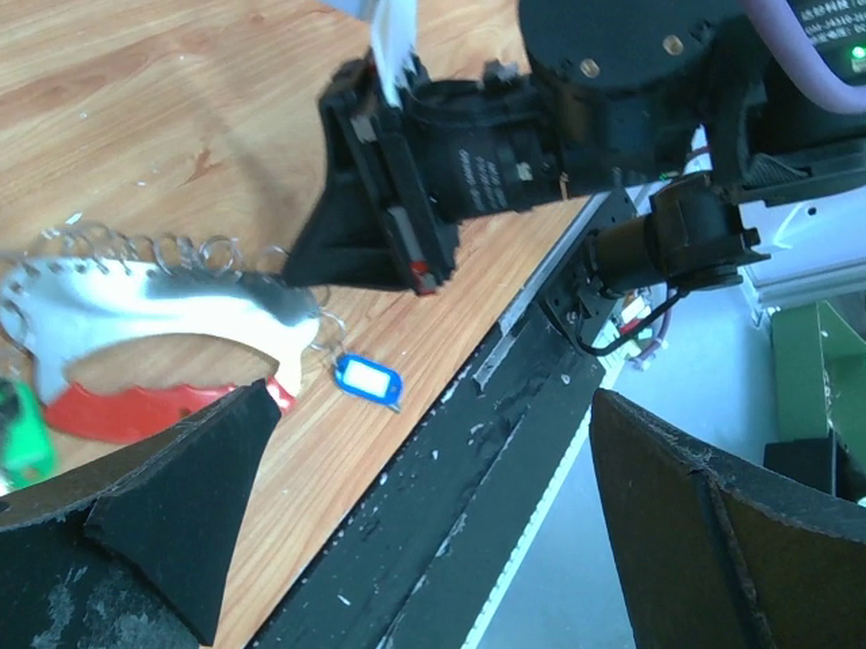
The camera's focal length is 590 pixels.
To line up with the green tag @ (2, 419), the gripper must shift left.
The along-axis distance from the fingertips to the green tag @ (2, 419) works out to 4.3 cm.
